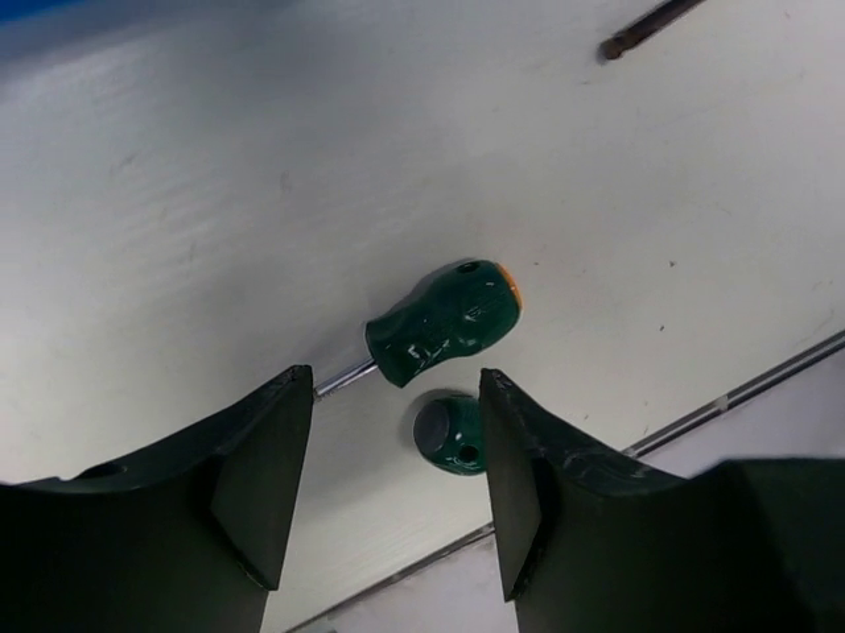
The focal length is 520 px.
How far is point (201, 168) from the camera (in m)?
0.17
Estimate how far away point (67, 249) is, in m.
0.17
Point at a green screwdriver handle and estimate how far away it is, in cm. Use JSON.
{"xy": [470, 306], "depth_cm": 19.1}
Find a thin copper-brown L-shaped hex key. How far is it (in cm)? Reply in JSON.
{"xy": [631, 36], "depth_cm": 19.8}
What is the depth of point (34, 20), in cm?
14.3
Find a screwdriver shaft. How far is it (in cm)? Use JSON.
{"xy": [336, 383], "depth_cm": 21.5}
